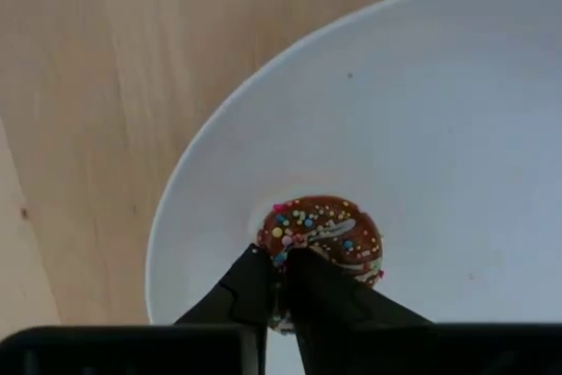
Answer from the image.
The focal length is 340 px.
| gripper tip distance to the small brown donut at 324,234 | 0.02 meters |
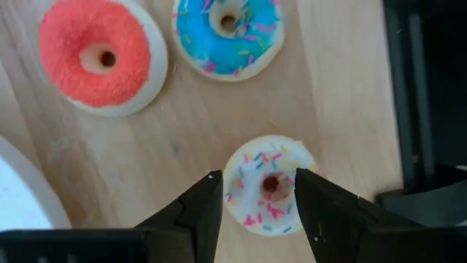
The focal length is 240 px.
| gripper tip distance to the black frame rail at 427,96 | 0.10 meters |
